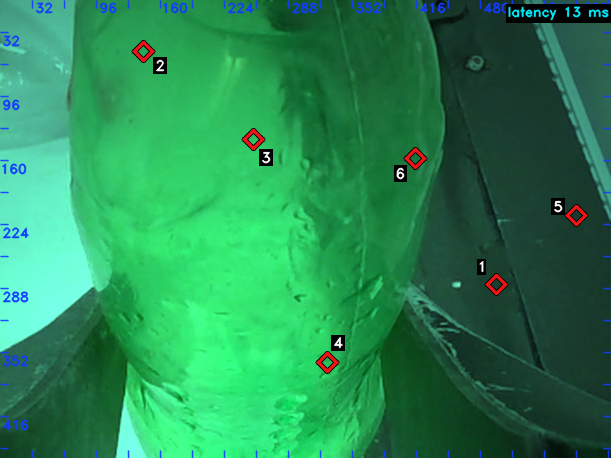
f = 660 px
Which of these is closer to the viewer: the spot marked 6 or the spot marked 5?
The spot marked 6.
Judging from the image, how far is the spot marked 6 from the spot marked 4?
3.9 cm.
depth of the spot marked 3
8.5 cm.
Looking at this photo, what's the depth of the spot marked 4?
11.5 cm.
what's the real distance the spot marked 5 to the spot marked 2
31.4 cm.
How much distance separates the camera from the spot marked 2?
8.0 cm.
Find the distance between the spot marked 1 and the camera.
33.9 cm.
